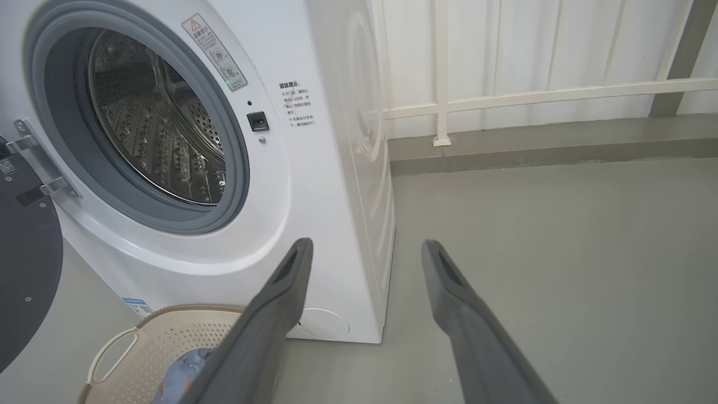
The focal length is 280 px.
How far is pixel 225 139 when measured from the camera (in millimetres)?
347

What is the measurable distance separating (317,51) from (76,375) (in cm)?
87.5

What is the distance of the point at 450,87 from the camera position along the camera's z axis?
3.493 ft

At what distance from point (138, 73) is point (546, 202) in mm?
1077

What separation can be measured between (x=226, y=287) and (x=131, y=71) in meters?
0.46

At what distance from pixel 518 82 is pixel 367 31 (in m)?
0.79

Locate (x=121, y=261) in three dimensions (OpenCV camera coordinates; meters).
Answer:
(-0.447, 0.117, 0.521)

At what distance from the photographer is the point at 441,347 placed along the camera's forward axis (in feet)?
1.72

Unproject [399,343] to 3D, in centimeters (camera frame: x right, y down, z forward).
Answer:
(8.4, 28.0, 54.3)

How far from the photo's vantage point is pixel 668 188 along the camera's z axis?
777 mm

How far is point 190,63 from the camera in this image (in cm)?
30.6

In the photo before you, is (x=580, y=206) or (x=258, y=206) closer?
(x=258, y=206)

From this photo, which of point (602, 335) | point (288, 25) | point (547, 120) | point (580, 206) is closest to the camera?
point (288, 25)

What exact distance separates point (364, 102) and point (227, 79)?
0.21 m

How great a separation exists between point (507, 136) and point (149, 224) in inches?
46.73

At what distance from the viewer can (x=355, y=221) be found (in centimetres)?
37.5

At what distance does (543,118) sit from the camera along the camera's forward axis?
111.9 centimetres

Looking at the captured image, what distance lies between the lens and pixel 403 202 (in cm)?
96.6

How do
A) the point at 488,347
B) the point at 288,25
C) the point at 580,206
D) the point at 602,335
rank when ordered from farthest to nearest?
the point at 580,206, the point at 602,335, the point at 288,25, the point at 488,347

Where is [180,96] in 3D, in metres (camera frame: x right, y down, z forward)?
(-0.389, -0.230, 0.614)

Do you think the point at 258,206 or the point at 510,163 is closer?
the point at 258,206

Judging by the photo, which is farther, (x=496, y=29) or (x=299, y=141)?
(x=496, y=29)

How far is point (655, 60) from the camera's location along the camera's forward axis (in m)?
0.89
